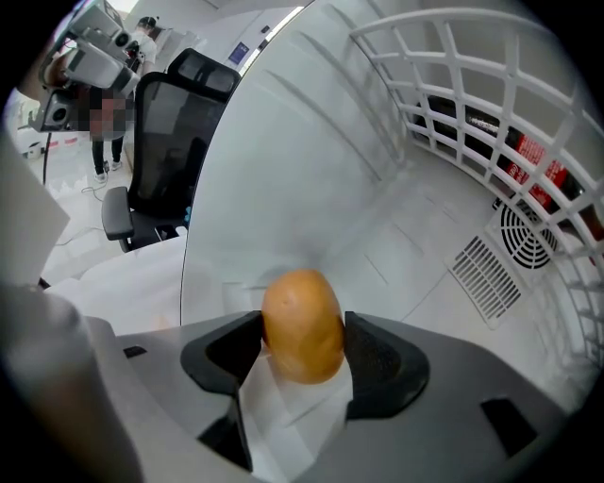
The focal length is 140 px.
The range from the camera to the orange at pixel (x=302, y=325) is 9.2 cm.
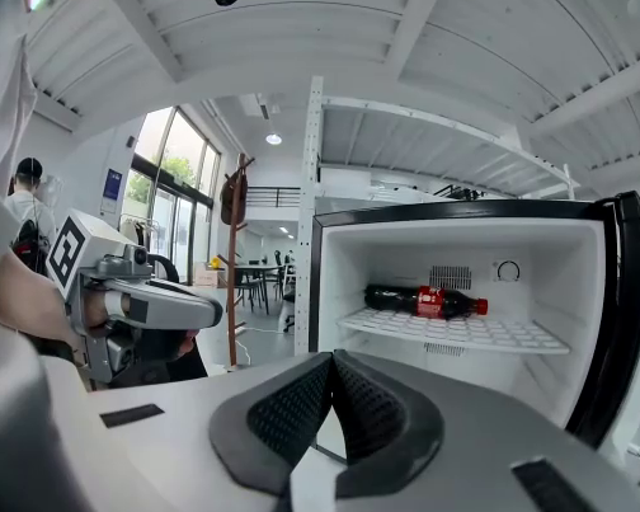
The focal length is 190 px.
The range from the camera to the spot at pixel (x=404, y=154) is 102.2 cm.
